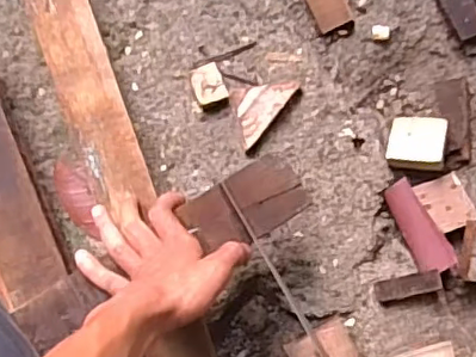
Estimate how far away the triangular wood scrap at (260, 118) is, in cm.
71.8
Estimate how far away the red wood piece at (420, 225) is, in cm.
71.1
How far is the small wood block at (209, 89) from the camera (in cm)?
71.3
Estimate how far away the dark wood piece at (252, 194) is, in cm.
59.4
